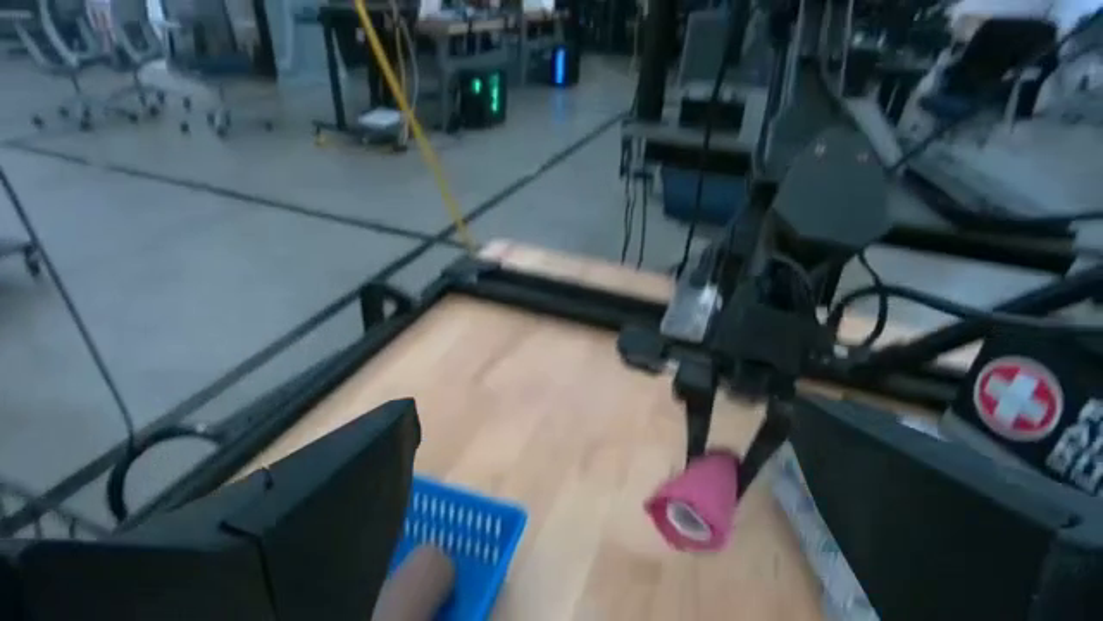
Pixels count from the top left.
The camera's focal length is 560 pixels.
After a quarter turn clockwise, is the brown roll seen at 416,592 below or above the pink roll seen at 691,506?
Above.
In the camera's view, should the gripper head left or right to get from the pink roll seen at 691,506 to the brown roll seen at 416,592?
Left.
